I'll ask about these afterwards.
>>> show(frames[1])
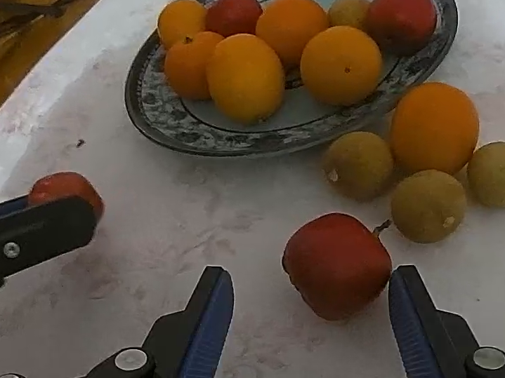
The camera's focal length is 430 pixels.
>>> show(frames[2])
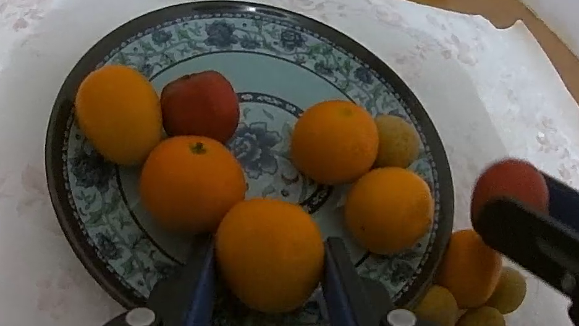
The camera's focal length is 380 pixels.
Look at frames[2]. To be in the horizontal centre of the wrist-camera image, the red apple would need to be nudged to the right.
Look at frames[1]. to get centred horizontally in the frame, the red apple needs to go left.
